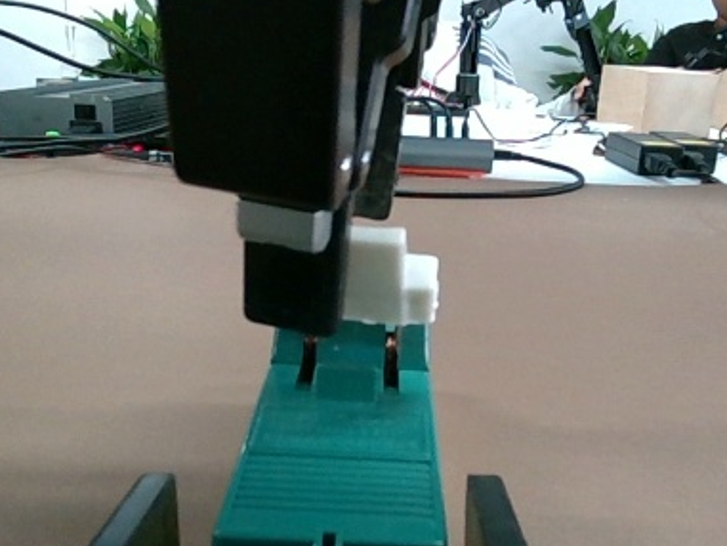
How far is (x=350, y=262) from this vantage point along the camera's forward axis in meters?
0.175

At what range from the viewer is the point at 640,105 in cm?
102.5

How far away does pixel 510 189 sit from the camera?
1.895 feet

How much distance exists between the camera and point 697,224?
50.3 centimetres

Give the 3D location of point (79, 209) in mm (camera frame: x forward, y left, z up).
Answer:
(490, 187, 42)

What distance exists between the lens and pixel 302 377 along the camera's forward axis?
191 mm

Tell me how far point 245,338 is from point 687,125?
0.899 m

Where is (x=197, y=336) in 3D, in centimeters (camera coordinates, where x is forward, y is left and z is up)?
(29.4, 6.5, -2.5)

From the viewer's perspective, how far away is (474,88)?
1.242m

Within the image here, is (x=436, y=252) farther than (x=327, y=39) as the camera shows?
Yes

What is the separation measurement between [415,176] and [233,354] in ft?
1.269

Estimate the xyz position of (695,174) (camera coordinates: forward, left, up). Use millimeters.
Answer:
(706, -322, 96)

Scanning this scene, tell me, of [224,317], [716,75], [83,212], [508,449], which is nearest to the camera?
[508,449]

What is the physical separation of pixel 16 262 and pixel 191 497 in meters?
0.236

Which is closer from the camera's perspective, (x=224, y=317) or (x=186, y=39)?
(x=186, y=39)

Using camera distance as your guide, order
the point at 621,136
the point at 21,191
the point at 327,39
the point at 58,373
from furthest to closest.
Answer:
the point at 621,136
the point at 21,191
the point at 58,373
the point at 327,39

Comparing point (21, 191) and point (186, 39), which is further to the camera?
point (21, 191)

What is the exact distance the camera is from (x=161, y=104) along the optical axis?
2.473 feet

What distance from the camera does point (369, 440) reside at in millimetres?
164

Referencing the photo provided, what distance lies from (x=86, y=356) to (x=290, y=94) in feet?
0.619

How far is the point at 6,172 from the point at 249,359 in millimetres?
416

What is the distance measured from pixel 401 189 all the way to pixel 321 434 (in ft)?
1.371

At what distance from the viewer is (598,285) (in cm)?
36.9
